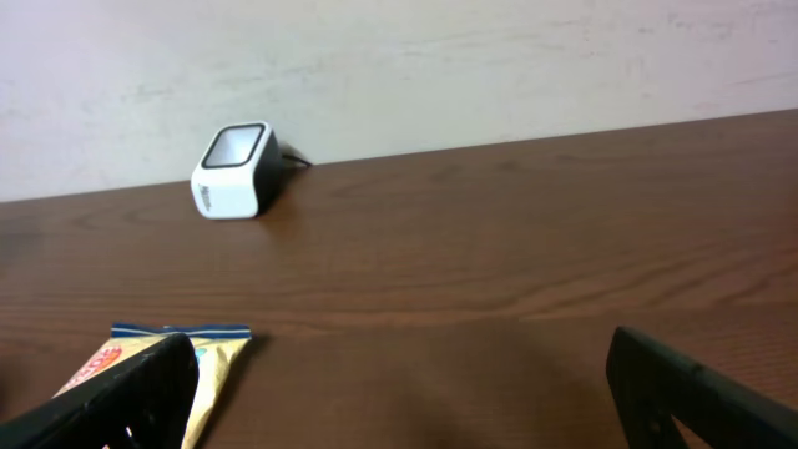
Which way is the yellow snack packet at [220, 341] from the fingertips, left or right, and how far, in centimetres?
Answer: 13.3 centimetres left
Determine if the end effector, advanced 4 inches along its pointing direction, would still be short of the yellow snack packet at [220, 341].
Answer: yes
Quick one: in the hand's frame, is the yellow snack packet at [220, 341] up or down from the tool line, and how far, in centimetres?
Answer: 13.5 centimetres down
